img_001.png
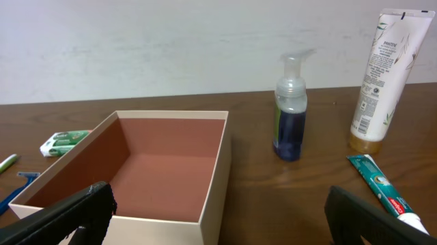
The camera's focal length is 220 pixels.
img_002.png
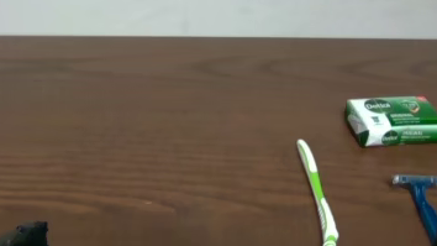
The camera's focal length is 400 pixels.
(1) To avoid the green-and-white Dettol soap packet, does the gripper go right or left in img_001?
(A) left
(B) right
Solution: B
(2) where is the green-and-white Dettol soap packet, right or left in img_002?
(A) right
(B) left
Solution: A
